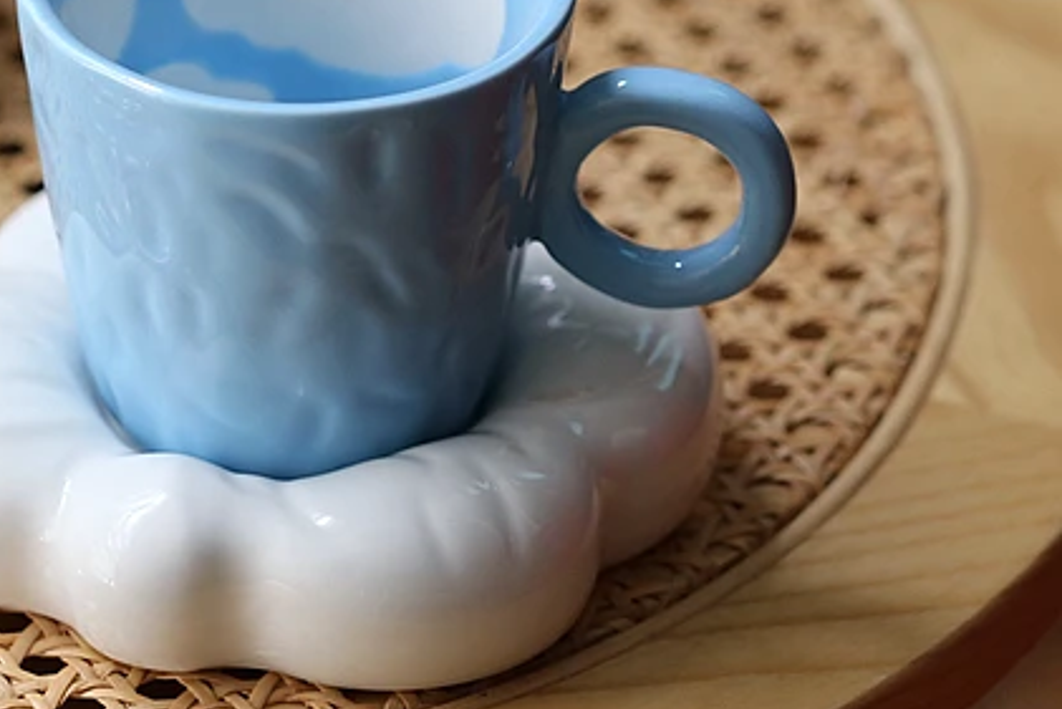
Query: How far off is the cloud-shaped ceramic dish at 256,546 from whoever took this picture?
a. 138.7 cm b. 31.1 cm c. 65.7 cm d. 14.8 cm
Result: c
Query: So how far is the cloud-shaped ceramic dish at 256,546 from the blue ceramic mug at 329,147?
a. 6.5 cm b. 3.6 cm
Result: a
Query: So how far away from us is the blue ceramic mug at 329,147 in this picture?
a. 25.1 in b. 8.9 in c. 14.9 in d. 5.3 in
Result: a
